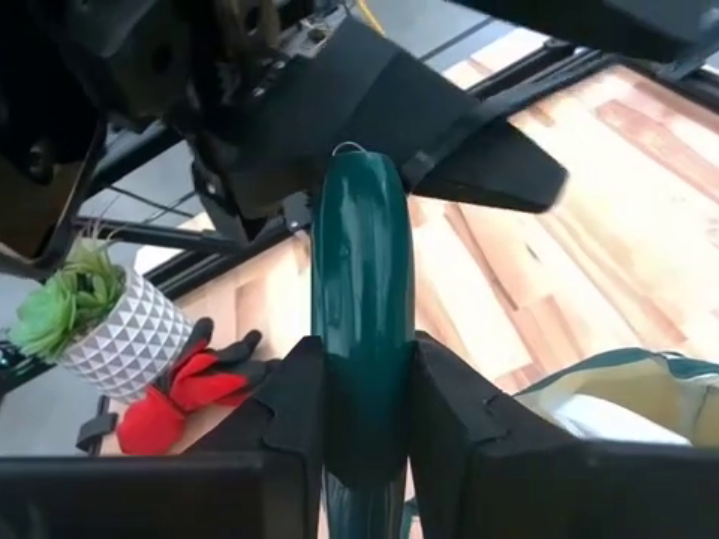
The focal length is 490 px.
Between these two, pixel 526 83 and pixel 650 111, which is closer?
pixel 650 111

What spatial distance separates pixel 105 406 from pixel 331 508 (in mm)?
587

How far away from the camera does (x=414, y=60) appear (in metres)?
0.129

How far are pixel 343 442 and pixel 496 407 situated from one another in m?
0.035

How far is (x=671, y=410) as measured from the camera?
0.716 feet

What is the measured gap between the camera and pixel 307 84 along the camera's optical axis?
0.417 feet

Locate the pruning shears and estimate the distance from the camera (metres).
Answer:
(360, 225), 0.097 metres

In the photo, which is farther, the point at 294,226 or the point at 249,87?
the point at 294,226

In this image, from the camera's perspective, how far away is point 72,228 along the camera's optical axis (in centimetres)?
10.3

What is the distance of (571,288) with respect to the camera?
0.421 meters

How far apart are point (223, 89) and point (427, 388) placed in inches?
3.51

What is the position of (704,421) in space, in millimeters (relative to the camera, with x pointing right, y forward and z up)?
(141, 212, -62)

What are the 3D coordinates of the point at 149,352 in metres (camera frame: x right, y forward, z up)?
(-0.230, 0.508, -0.091)

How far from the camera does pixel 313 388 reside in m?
0.076

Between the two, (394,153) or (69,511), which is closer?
(69,511)

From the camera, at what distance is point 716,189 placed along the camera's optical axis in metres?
0.425

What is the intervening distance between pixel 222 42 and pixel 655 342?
368 millimetres

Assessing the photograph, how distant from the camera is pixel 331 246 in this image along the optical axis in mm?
98
